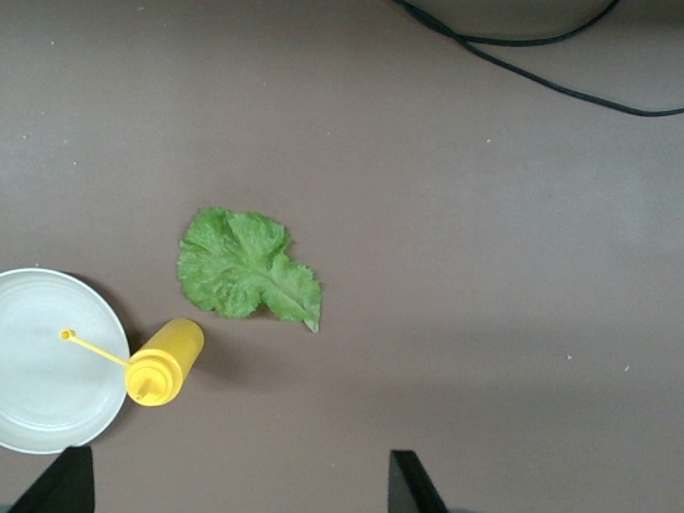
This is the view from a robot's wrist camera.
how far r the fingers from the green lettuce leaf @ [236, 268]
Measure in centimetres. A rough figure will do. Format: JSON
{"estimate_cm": 38}
